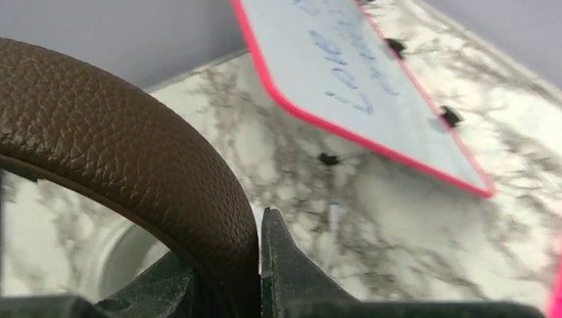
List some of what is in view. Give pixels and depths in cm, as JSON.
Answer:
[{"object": "pink-framed whiteboard", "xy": [344, 65], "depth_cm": 43.5}]

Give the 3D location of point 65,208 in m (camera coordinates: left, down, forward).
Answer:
(0.288, 0.066, 0.579)

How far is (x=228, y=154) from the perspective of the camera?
591 mm

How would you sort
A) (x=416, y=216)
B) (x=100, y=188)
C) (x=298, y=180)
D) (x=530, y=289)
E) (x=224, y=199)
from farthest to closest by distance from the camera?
(x=298, y=180)
(x=416, y=216)
(x=530, y=289)
(x=224, y=199)
(x=100, y=188)

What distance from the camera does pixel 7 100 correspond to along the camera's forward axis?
0.250 ft

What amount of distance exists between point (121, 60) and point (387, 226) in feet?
1.632

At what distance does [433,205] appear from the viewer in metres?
0.492

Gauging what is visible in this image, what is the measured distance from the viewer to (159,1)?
674 millimetres

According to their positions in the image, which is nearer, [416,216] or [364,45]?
[416,216]

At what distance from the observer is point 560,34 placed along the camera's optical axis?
535 mm

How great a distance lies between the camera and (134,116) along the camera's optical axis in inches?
3.56

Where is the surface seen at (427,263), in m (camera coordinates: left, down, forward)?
(-0.147, 0.105, 0.451)

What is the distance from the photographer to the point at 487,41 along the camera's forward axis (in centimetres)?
64.9

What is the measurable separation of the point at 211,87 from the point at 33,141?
62.6 centimetres

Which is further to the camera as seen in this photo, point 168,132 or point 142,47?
point 142,47

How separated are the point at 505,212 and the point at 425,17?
14.42 inches

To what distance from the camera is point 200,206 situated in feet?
0.300

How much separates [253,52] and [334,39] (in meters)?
0.183
